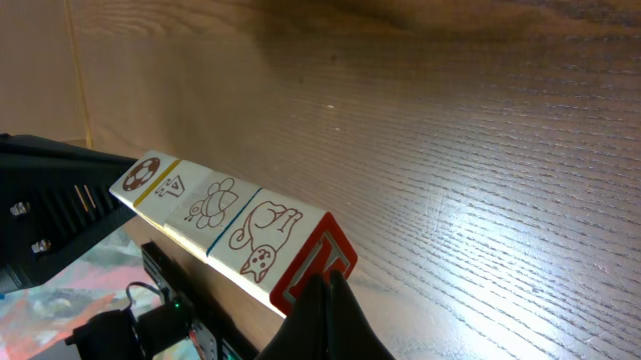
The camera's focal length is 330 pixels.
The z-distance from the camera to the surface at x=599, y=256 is 0.15 m.
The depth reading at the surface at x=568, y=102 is 0.14 m.
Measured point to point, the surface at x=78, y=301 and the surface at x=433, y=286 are 1.06 m apart.
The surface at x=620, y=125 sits 0.13 m from the camera.
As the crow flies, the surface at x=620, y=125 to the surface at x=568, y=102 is 0.02 m.
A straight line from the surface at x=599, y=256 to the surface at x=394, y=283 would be 0.12 m long.
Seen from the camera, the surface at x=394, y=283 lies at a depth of 0.24 m.
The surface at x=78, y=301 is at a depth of 0.91 m.
